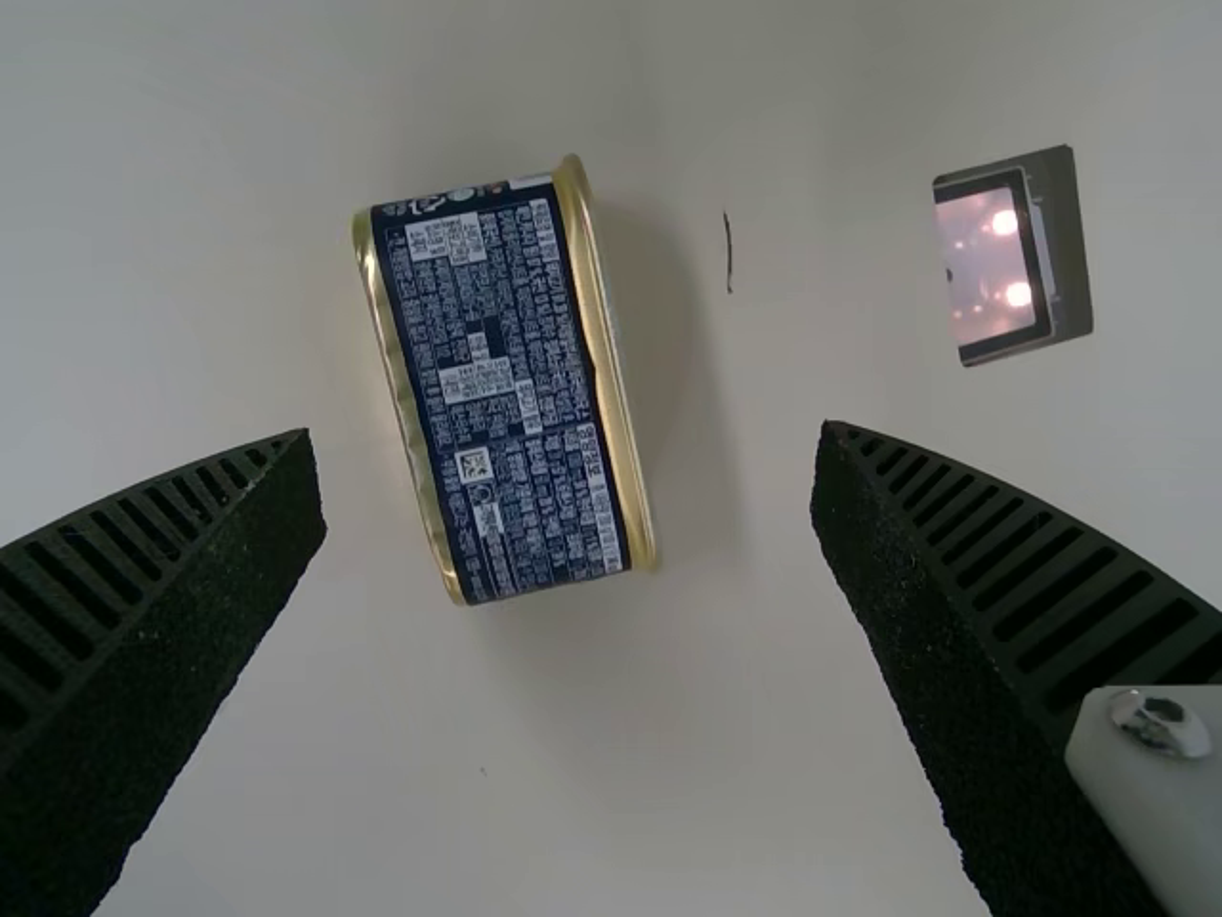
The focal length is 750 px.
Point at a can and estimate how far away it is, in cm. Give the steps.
Pixel: (485, 285)
Opposite edges: (465, 187), (551, 585)
Size in the image = sqrt((551 - 465)^2 + (585 - 187)^2) = 407 px
Actual size: about 9.1 cm
Distance = focal length * actual size / size in the image = 750 * 9.1 / 407 = 16.8 cm
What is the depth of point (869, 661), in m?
0.25
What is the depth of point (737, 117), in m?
0.22
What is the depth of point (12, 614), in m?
0.07
